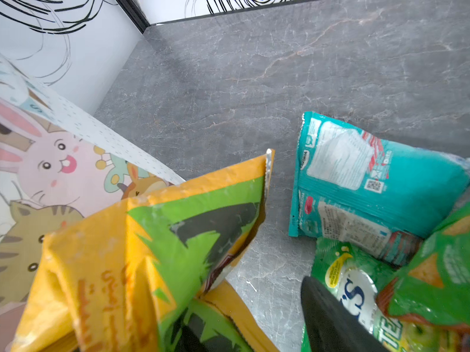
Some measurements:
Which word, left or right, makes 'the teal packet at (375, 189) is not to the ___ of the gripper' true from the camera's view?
left
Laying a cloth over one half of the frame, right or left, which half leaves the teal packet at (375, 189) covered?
right
